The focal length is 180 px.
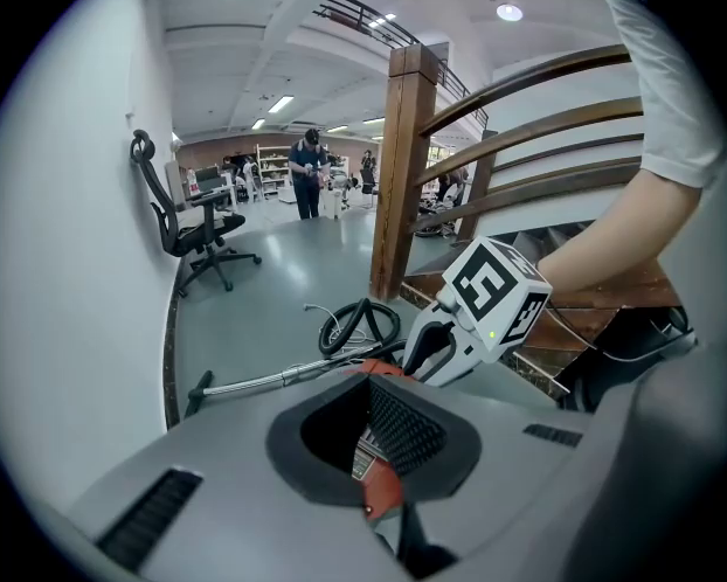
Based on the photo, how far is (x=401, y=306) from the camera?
107.8cm

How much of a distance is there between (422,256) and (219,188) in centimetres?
488.8

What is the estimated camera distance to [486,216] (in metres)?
1.617

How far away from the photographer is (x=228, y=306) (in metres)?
0.962

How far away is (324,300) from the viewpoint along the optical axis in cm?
107.2

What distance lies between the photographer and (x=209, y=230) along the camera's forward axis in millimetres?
843

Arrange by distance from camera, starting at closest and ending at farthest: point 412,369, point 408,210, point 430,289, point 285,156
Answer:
point 412,369, point 408,210, point 430,289, point 285,156

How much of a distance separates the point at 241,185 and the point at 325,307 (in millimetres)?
6148

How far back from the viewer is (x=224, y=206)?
4.040m

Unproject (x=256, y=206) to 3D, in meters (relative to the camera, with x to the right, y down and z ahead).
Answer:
(-3.068, -2.424, 4.336)

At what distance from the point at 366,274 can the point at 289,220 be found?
101.49 inches

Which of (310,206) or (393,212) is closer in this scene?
(393,212)

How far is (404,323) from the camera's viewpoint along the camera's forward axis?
972mm

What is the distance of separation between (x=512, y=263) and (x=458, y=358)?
11.1 cm

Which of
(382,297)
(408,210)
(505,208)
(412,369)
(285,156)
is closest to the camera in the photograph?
(412,369)

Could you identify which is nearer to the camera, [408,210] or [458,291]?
[458,291]

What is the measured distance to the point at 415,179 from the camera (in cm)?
66.9

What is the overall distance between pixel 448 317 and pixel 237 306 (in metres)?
1.176

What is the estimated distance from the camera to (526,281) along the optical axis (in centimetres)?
9.7

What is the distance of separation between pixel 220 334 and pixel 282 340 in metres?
0.370

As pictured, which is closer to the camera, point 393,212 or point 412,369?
point 412,369

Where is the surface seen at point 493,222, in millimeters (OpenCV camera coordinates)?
(1397, -738, 1564)

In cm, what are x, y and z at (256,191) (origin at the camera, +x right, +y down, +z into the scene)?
(-357.0, -332.5, 490.8)
